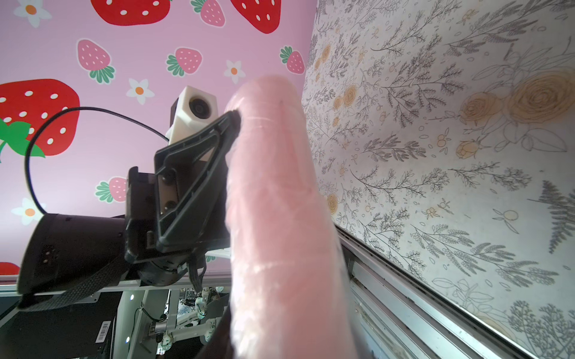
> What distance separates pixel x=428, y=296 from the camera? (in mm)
218 millimetres.
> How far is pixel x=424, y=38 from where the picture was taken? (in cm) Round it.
Approximately 26 centimetres.
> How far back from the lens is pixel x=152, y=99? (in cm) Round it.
Approximately 55 centimetres.
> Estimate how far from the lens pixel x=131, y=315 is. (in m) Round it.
It's 0.66 metres away.
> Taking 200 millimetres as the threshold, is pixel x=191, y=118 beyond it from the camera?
nope
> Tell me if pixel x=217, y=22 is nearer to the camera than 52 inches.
yep
